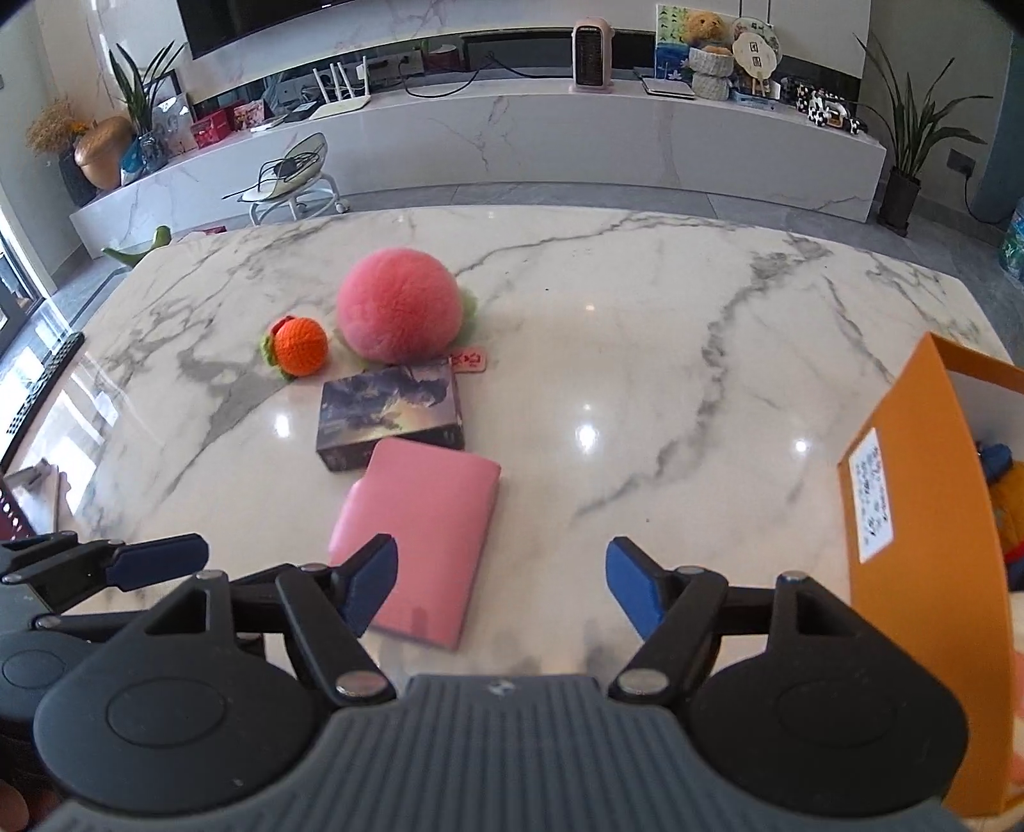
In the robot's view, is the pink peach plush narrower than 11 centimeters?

Yes.

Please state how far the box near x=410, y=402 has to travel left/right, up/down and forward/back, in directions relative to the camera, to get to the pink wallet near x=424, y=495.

Right by 1 centimeter / down by 5 centimeters / back by 4 centimeters.

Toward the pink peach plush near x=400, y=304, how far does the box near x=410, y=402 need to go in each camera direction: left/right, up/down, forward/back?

Left by 1 centimeter / up by 6 centimeters / back by 0 centimeters.

